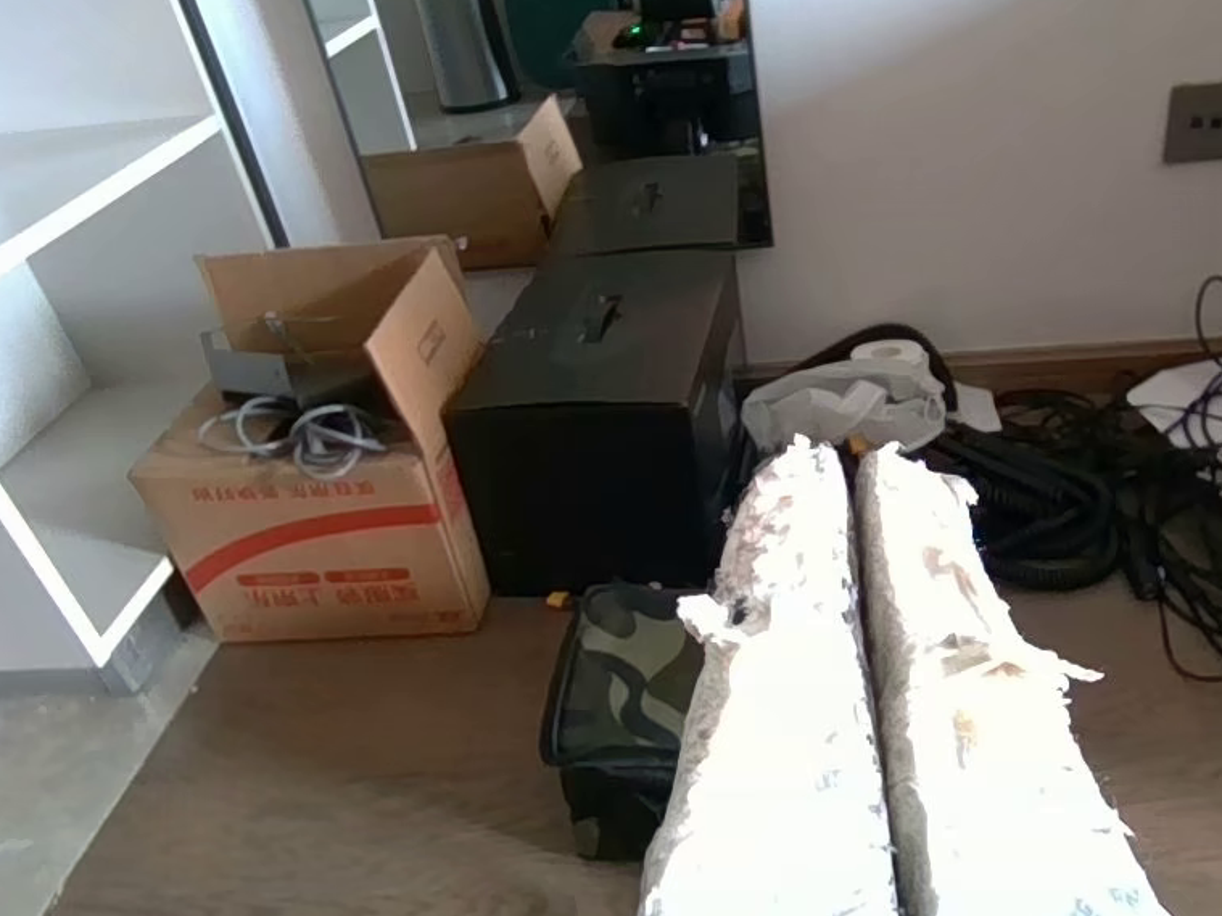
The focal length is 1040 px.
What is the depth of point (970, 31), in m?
1.17
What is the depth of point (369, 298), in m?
1.18
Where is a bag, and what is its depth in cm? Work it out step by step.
Pixel: (620, 689)
Edges: (579, 855), (648, 585)
Size in pixels = sqrt((648 - 579)^2 + (855 - 585)^2) = 279 px
Actual size: about 23.7 cm
Depth = focal length * actual size / size in pixels = 1040 * 23.7 / 279 = 88.3 cm
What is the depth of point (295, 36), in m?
1.20
